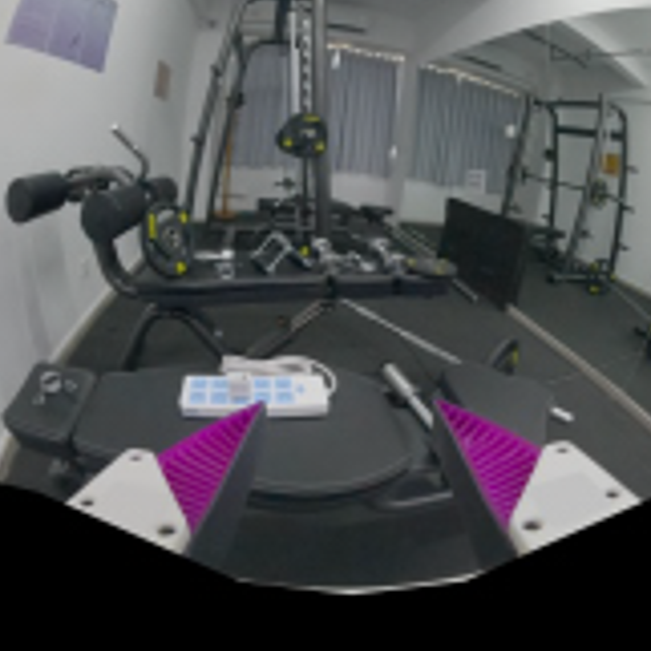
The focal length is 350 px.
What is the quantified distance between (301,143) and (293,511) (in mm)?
2191

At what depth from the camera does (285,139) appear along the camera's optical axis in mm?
2137

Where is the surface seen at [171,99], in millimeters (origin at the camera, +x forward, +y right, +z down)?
(2683, -1566, -2118)

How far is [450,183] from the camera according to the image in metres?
4.957

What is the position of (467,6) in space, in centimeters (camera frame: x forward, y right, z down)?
(214.6, 134.5, -306.3)

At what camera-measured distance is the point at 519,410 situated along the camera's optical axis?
735 millimetres

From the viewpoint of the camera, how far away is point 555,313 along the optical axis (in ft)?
8.427

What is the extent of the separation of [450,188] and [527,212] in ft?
4.698

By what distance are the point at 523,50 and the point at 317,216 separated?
4.371 metres

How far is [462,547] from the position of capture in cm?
91.3

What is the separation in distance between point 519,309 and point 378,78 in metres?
3.672

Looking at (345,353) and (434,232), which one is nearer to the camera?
(345,353)

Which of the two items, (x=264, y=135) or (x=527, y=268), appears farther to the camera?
(x=264, y=135)

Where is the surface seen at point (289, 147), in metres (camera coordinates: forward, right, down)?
(2.149, -0.261, -1.176)

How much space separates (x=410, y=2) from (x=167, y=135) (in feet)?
10.490

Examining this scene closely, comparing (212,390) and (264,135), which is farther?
(264,135)

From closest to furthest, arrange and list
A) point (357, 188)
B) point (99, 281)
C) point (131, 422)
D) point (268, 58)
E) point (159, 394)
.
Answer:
point (131, 422), point (159, 394), point (99, 281), point (268, 58), point (357, 188)

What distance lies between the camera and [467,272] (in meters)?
2.980

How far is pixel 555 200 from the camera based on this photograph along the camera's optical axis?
14.117 feet

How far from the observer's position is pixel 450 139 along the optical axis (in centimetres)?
460.8

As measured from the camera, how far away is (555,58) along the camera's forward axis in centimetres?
309.8

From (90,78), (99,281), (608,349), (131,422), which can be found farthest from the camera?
(608,349)

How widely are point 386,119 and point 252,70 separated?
6.554ft
